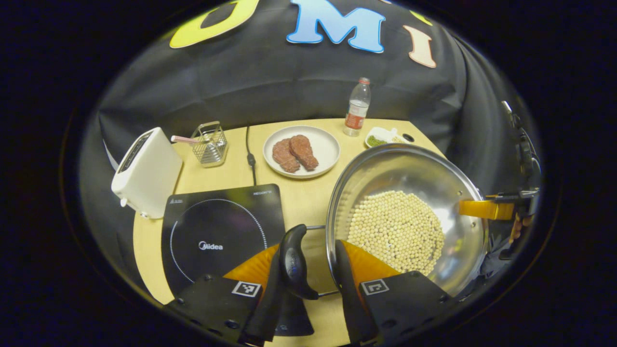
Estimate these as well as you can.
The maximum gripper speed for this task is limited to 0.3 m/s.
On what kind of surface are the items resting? A light wood-toned tabletop
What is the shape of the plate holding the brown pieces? The plate is round.
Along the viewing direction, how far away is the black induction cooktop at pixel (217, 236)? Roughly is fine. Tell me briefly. Roughly 22 cm.
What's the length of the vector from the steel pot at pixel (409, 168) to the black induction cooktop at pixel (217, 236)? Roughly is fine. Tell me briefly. About 36 cm apart.
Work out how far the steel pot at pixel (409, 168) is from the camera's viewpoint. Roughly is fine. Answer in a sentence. I'd estimate 22 cm.
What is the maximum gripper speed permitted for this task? 0.3 m/s
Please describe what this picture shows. A gripper holds the handle of a large metal pan containing many small pale balls, above a table with a black cooktop, a white toaster, a plate of brown meat-like pieces and a plastic bottle.
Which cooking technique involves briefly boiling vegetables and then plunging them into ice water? Blanching
